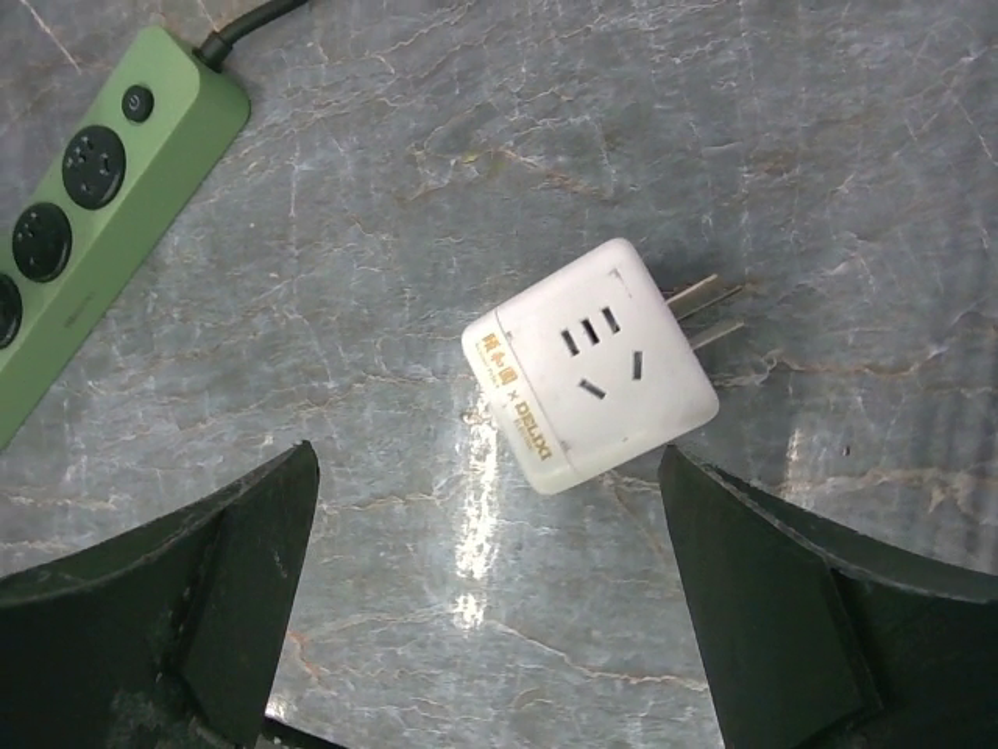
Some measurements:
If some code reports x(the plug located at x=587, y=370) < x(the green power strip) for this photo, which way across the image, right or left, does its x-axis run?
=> Left.
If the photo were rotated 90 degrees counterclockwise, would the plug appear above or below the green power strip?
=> Above.
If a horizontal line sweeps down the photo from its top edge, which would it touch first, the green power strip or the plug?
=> The green power strip.
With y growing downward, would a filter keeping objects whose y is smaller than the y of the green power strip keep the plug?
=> No.
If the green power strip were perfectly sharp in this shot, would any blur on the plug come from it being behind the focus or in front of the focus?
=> In front of the focus.
